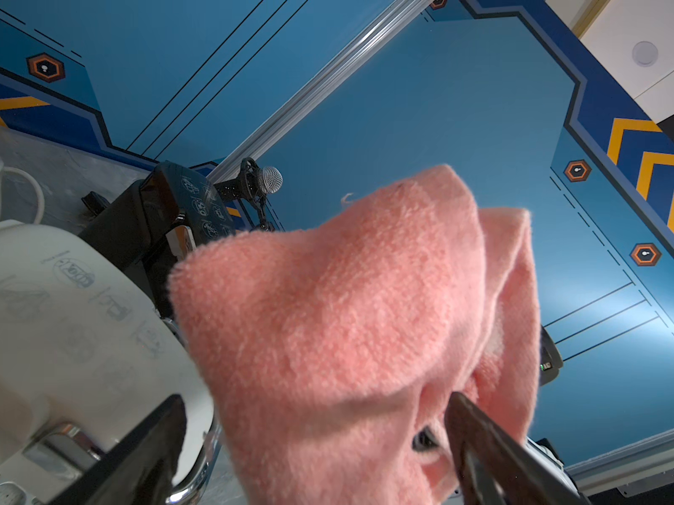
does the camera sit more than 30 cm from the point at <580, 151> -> yes
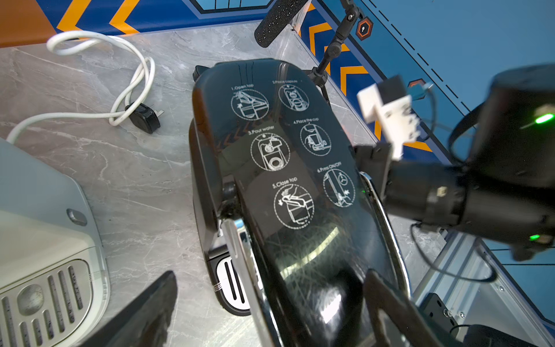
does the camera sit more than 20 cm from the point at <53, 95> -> yes
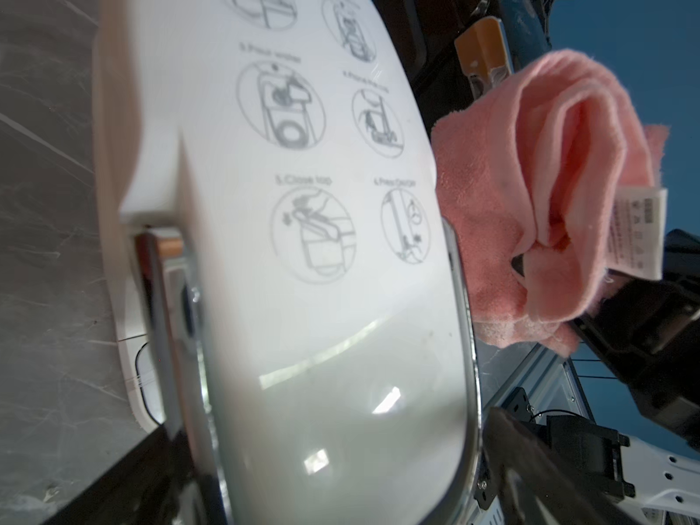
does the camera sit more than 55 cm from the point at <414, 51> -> no
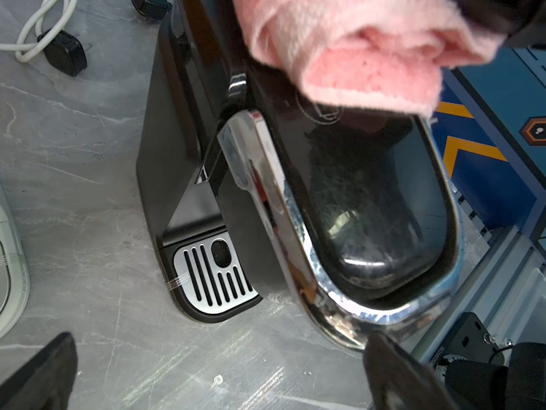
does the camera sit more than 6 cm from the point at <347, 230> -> yes
